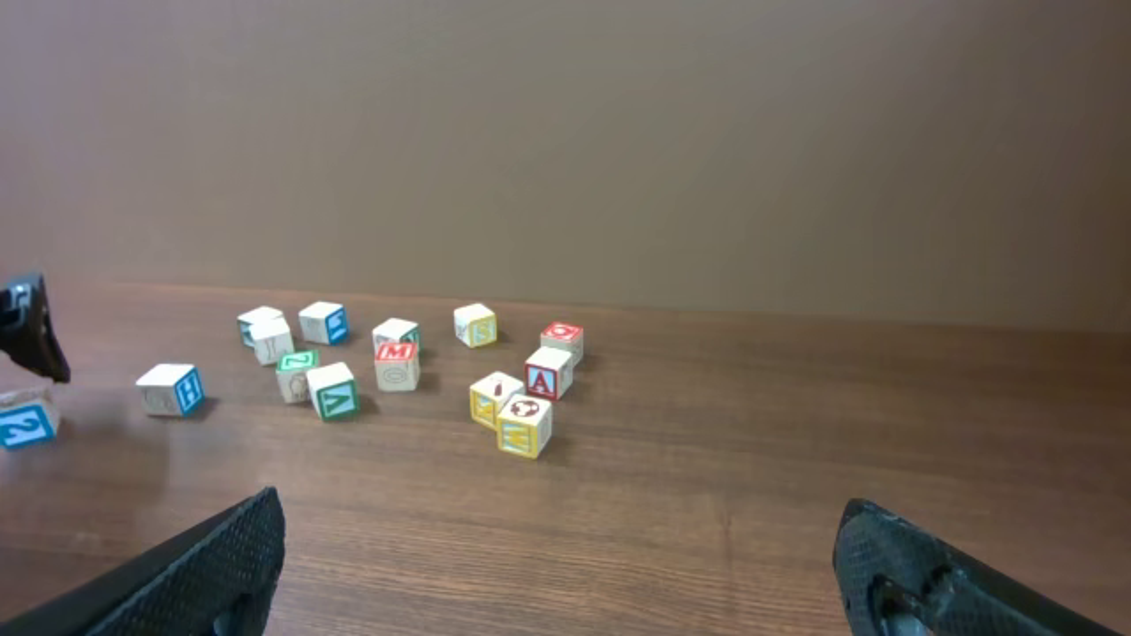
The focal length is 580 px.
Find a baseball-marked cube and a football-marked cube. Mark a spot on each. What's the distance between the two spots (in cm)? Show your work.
Baseball-marked cube: pixel (497, 387), depth ~ 42.8 cm
Football-marked cube: pixel (170, 386), depth ~ 43.2 cm
Gap in the image plane ~ 24.9 cm
Depth gap = 43.2 - 42.8 = 0.4 cm
Straight-line distance = sqrt(gap in the image plane**2 + depth gap**2) = sqrt(24.9**2 + 0.4**2) = 24.9 cm
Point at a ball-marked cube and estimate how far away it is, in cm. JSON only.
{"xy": [29, 414], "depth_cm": 40.7}
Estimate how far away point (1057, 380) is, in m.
0.50
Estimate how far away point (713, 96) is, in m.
0.54
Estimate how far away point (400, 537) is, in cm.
33.4
